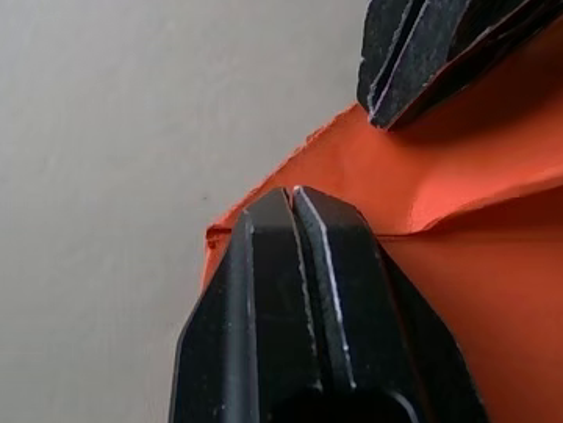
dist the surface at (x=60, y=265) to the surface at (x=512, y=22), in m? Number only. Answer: 0.078
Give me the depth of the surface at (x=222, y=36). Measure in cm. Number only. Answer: 11.4
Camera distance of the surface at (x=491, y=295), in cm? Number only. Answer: 9.6
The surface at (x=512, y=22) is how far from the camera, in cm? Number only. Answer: 9.0
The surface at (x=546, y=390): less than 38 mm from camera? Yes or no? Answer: No.
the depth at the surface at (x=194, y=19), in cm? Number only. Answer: 11.5
